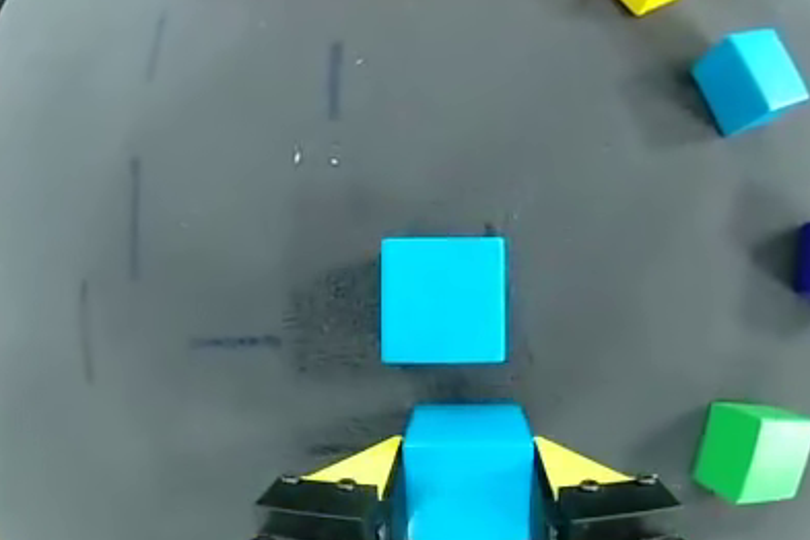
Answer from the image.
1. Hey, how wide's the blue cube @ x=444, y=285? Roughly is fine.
3 cm
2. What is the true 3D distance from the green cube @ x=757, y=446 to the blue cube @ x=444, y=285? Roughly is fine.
11 cm
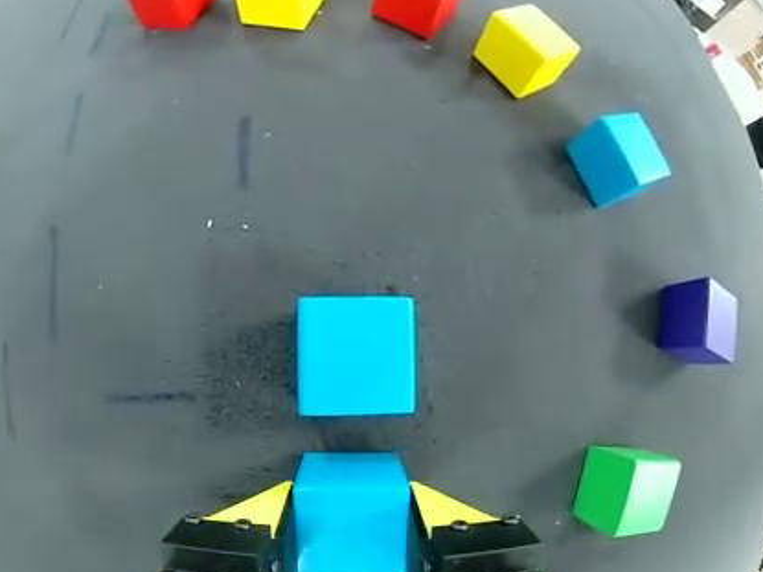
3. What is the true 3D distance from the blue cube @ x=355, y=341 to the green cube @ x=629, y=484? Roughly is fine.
11 cm
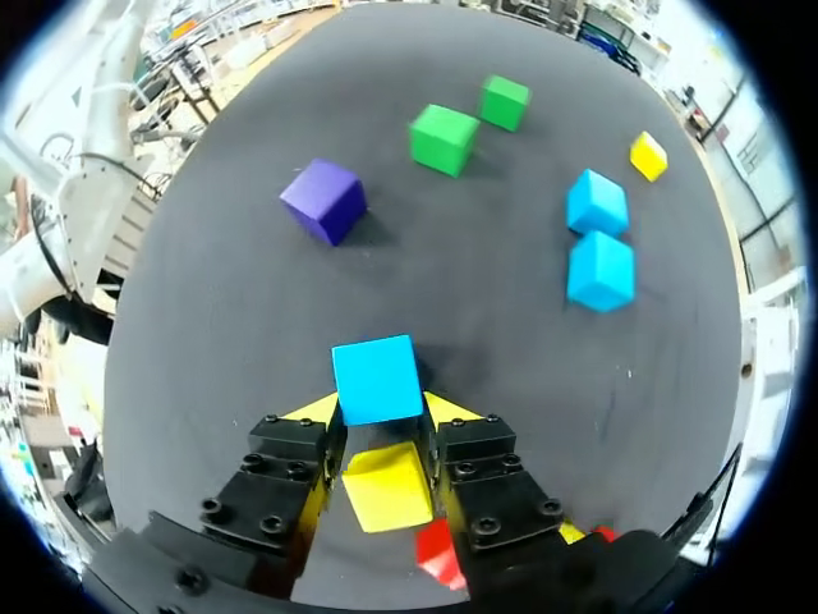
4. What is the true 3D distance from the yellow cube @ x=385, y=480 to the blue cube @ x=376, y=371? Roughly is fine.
4 cm
